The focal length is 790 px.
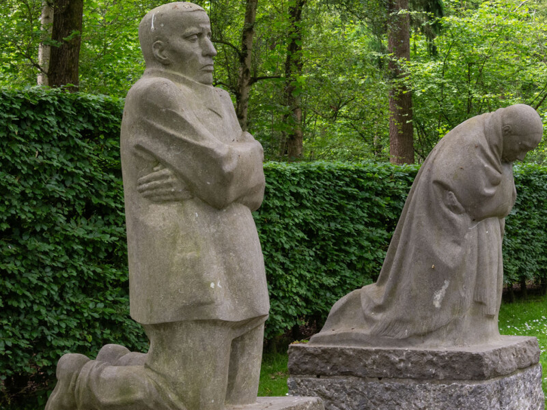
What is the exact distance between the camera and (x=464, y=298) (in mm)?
5370

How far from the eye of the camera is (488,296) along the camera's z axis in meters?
5.48

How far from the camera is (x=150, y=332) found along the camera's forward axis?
3549 mm

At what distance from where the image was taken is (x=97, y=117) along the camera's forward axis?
7.32 meters

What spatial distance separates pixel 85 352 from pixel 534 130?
4.41m

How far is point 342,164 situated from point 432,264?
5013 mm

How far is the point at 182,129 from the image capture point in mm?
3496

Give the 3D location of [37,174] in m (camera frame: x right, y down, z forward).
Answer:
(-2.05, -0.26, 6.86)

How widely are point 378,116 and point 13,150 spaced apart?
16.0 m

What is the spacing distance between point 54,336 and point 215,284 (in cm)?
391

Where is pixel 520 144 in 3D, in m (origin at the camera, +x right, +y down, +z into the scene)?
(1.72, -0.42, 5.47)

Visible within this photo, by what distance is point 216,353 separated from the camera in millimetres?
3460

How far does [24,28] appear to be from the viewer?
39.4 ft

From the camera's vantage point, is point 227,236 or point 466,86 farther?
point 466,86

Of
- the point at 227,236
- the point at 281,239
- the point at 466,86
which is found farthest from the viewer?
the point at 466,86

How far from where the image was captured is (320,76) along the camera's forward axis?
55.0ft

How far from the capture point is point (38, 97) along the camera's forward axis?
22.6 ft

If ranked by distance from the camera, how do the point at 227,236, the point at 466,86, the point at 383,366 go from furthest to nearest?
the point at 466,86 → the point at 383,366 → the point at 227,236

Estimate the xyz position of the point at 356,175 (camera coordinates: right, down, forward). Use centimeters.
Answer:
(111, -39, 1047)

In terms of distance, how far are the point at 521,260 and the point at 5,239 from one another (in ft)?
30.8

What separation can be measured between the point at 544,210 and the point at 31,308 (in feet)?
32.2

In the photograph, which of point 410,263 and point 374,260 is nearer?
point 410,263

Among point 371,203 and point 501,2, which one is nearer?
point 371,203
